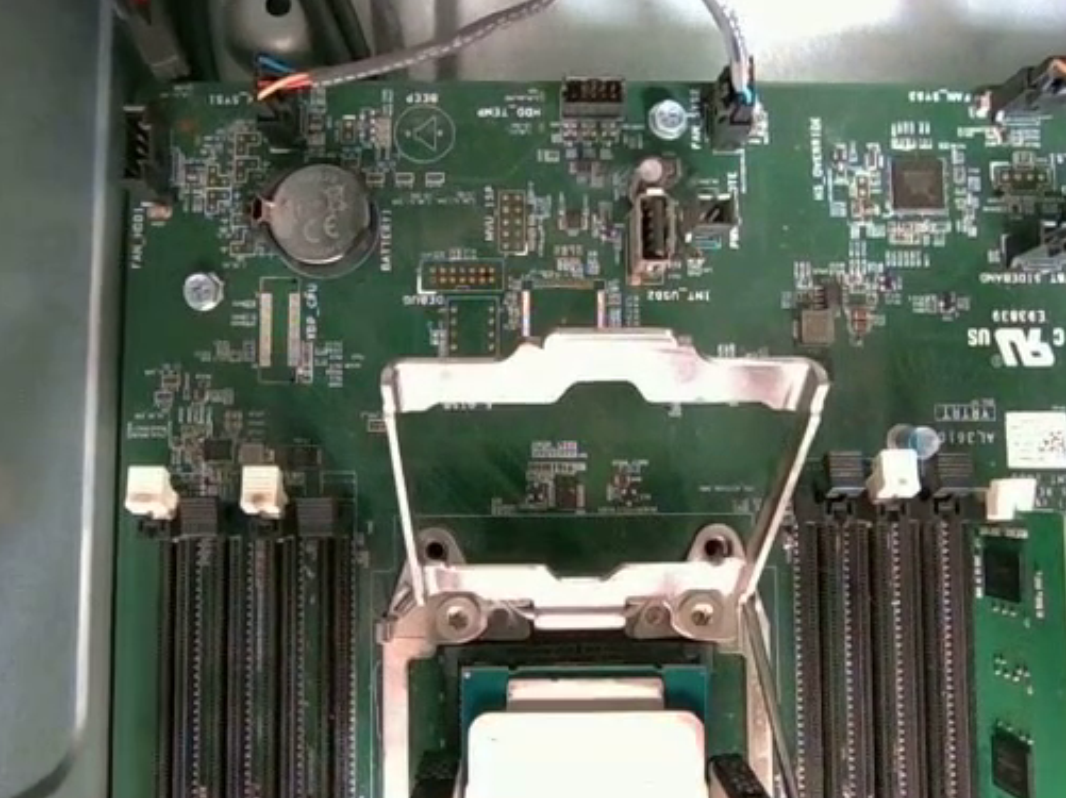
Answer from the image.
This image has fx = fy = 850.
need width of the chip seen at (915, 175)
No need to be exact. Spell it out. One centimetre
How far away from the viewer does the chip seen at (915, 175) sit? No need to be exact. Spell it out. Seventeen centimetres
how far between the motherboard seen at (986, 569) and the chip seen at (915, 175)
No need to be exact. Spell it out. Eight centimetres
